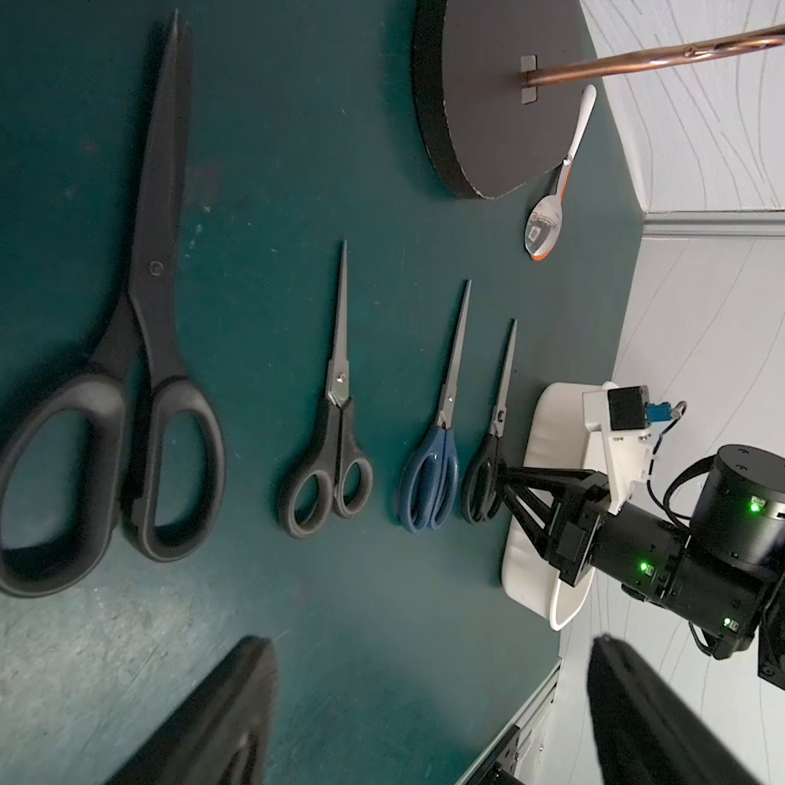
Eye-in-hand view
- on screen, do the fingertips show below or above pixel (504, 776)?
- above
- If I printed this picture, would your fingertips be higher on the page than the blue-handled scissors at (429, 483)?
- no
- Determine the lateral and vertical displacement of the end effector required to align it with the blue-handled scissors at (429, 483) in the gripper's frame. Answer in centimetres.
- 0.3 centimetres left, 10.4 centimetres down
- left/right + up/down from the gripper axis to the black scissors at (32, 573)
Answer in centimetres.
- 12.3 centimetres left, 2.0 centimetres down
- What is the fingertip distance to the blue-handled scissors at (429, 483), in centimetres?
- about 22.6 centimetres
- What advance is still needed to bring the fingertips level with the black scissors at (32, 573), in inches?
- about 1.7 inches
